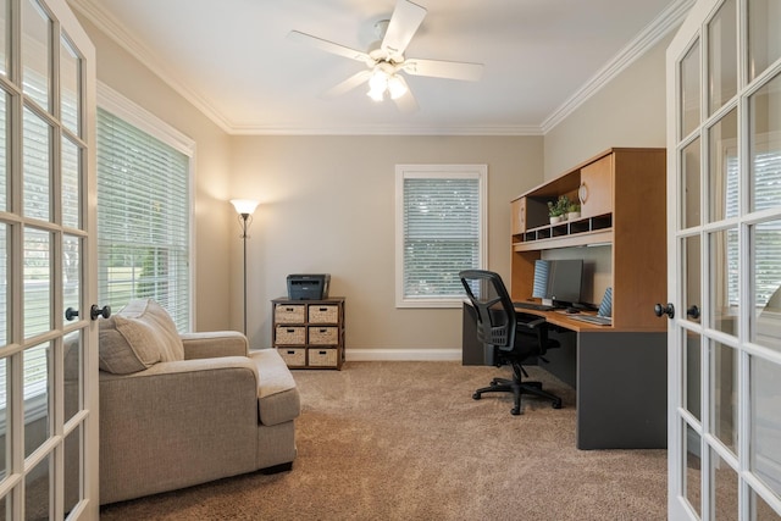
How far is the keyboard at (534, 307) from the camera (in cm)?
318.2
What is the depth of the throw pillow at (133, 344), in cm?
166.7
